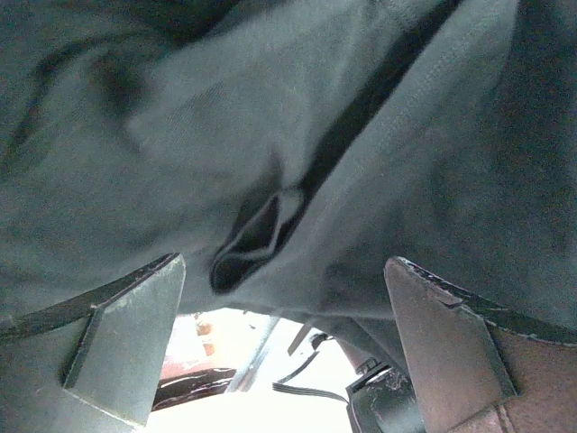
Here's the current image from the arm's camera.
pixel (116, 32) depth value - 11 centimetres.
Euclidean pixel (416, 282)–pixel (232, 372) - 31 centimetres.
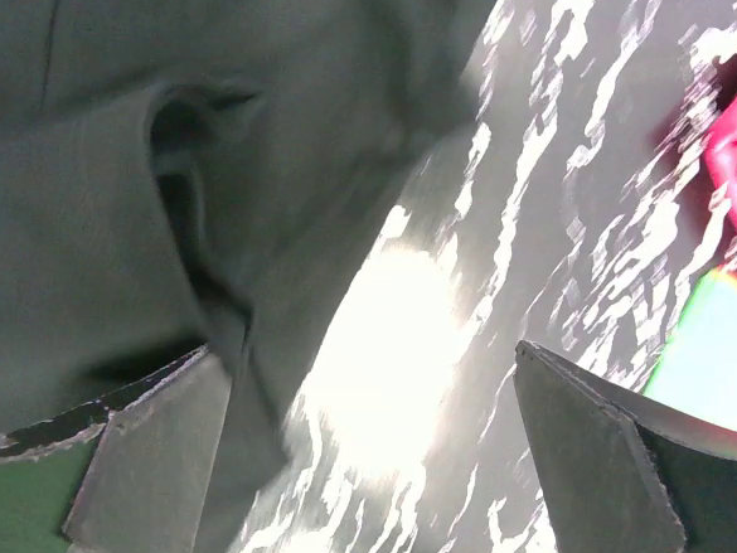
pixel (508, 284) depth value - 31 centimetres.
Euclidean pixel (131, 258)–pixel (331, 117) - 12 centimetres.
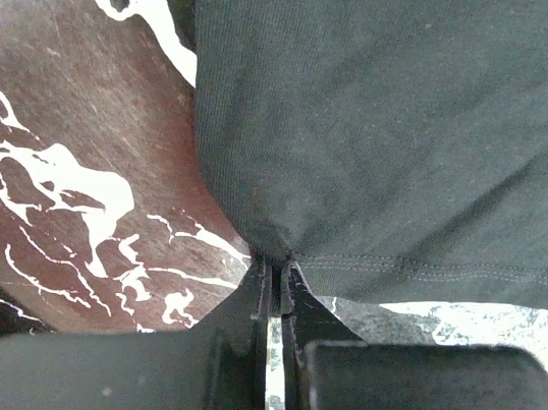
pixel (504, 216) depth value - 14 centimetres.
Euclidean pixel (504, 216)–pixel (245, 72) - 10 centimetres.
